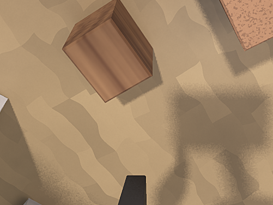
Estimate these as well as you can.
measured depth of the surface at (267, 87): 0.227 m
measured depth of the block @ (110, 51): 0.181 m
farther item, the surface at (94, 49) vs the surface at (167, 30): The surface at (167, 30)
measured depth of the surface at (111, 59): 0.183 m
